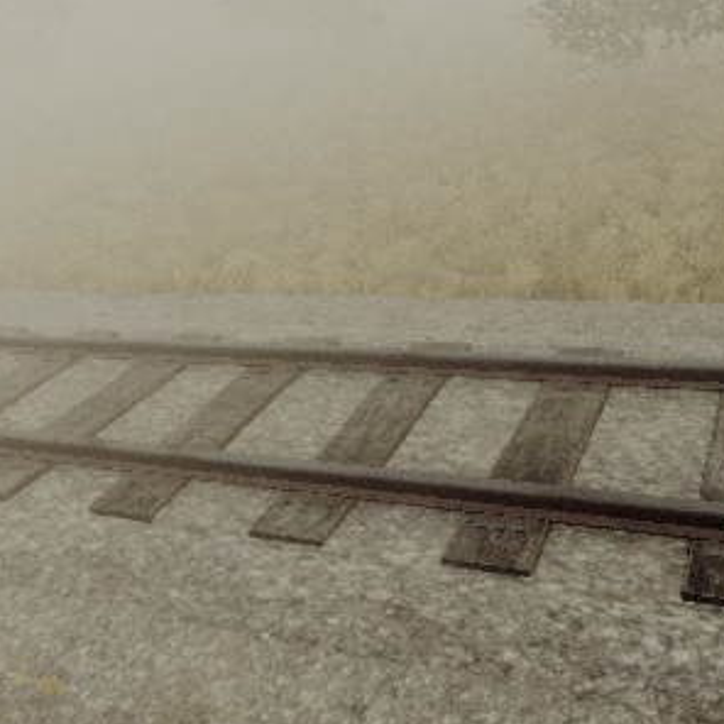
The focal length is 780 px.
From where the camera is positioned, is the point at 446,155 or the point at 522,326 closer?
the point at 522,326

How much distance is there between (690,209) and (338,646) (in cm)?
778

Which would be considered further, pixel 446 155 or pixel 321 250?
pixel 446 155

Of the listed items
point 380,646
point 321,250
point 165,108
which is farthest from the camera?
point 165,108

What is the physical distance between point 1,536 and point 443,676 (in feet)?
11.8

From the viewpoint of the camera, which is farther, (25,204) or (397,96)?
(397,96)

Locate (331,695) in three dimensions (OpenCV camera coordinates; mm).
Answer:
(-108, 1702, 4433)

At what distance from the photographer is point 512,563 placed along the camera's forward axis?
4.56 m

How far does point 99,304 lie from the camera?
1078 centimetres

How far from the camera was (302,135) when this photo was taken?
1960 centimetres

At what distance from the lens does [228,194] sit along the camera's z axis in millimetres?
14622

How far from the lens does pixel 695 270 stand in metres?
8.64

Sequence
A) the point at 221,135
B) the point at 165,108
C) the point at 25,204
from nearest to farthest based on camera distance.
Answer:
the point at 25,204 < the point at 221,135 < the point at 165,108

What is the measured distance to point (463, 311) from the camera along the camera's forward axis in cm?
811

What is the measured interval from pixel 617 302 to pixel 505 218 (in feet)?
12.6

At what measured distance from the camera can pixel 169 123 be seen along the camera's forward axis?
26203mm

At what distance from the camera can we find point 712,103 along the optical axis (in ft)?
44.0

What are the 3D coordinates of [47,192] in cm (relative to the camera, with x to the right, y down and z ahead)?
(-711, -410, 1977)

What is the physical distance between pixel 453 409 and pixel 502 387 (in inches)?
17.8

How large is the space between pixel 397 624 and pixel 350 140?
1553 cm

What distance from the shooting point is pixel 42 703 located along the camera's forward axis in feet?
16.5

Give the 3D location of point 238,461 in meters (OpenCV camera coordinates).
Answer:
(-0.81, 0.66, 5.93)

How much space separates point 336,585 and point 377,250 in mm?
5833
